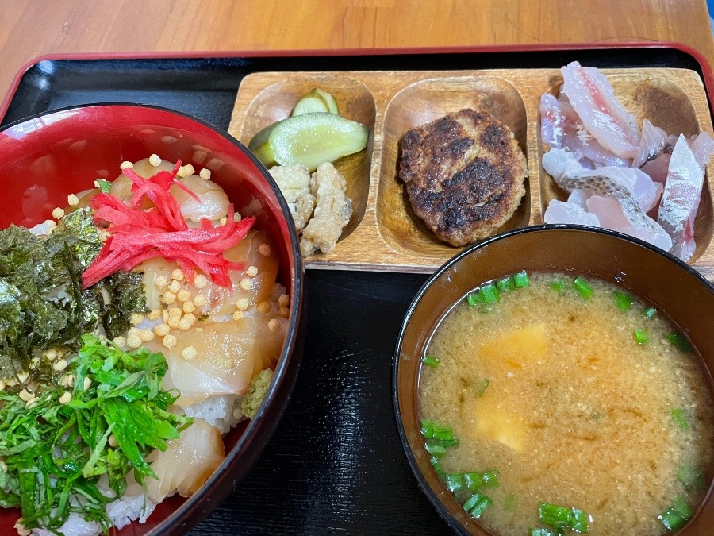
Can I get the width of the small pickle slice at column 312, row 140 in centimeters?
2.7 cm
Can I get the width of the hamburger steak patty in centimeters?
5.8 cm
Can I get the width of the raw fish with skin at column 608, row 187 in centimeters?
2.4 cm
If I'm looking through this camera, how far away is the small pickle slice at column 312, row 140 in centimeters?
33.1 cm
